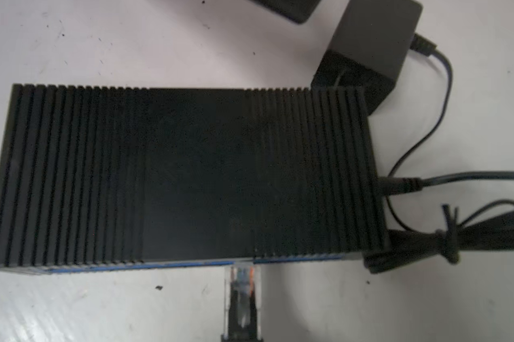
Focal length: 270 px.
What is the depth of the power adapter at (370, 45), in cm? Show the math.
Physical size ≈ 3.4 cm
Endpoints: (335, 29), (404, 62)
Size in the image = √((404 − 335)² + (62 − 29)²) = 76 px
Depth = focal length × physical size ÷ size in the image = 270 × 3.4 ÷ 76 = 12.1 cm
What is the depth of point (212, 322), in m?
0.114
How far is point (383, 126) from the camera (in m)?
0.144
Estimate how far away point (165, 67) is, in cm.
14.1
